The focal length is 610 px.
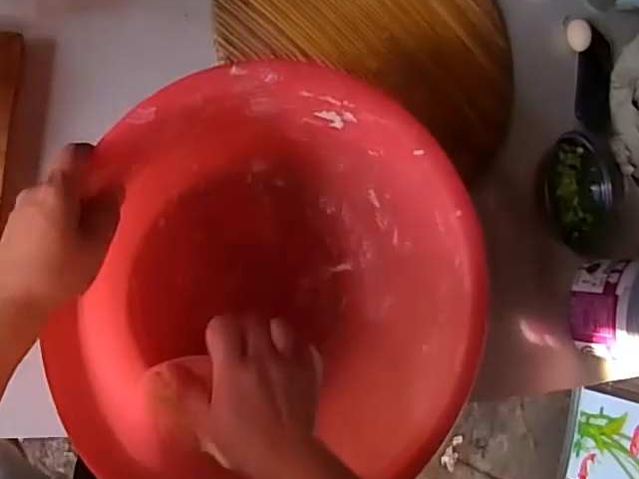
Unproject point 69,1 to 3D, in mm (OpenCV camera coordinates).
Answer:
(-209, -218, 481)

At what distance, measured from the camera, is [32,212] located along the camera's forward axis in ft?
1.077

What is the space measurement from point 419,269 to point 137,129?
0.300m

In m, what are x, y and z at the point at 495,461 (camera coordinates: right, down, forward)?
(0.590, 0.680, 1.812)

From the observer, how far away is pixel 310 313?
1.943 ft

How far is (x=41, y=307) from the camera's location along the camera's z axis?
1.034ft

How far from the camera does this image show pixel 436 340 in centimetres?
55.3

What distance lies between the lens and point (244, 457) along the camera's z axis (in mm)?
401

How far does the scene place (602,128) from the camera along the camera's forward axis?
846mm

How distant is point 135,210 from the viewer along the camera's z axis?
51.1cm

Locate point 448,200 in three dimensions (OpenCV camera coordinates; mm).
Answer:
(111, -34, 515)

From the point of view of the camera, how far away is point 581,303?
78.9cm

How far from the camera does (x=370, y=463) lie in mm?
501
